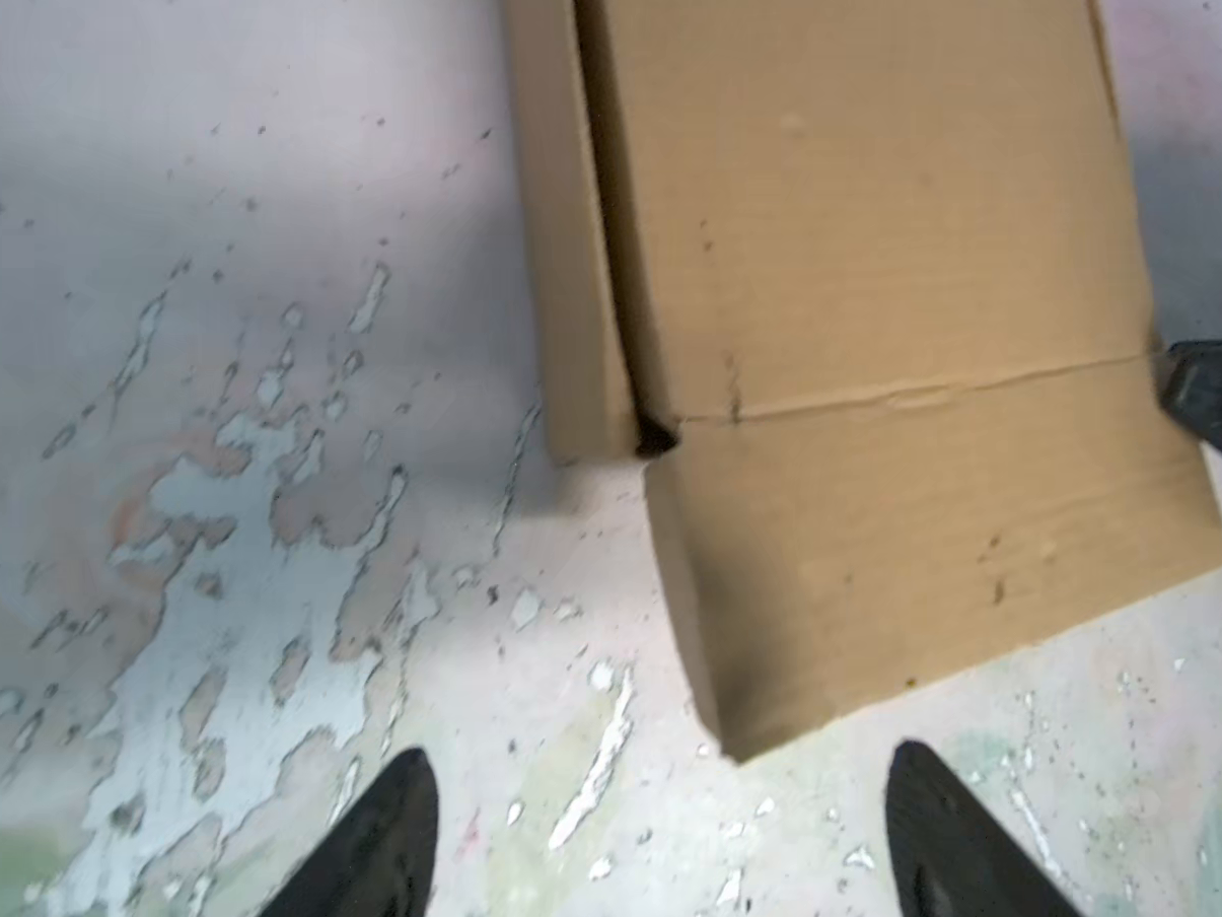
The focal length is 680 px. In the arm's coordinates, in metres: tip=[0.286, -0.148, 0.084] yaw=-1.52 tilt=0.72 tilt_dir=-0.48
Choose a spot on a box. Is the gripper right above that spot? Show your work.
Box: at (836, 255)
Going straight down, the gripper lands at: (519, 656)
Gap right in the image ~ 0.048 m
Gap up in the image ~ 0.081 m
Image right, in the arm's axes = (cos(yaw), sin(yaw)) = (cos(-1.52), sin(-1.52)) = (0.051, -0.999)
Image up, in the arm's axes = (-sin(yaw), cos(yaw)) = (0.999, 0.051)
Move = gap right * image right + gap up * image up = 0.048 * (0.051, -0.999) + 0.081 * (0.999, 0.051) = (0.083, -0.044) m
Target = tip + move = (0.286, -0.148) + (0.083, -0.044) = (0.369, -0.192) m
Length of the move = sqrt(0.083**2 + (-0.044)**2) = 0.094 m
Lined up (within 0.02 m)? 0.094 >= 0.02, so no
